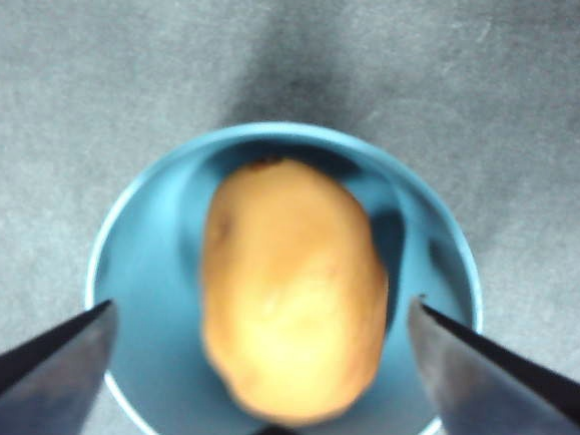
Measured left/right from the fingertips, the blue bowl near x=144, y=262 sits 4.4 cm to the left.
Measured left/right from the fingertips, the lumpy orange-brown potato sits 0.8 cm to the right.
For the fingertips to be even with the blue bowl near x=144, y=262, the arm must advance 3.0 cm.
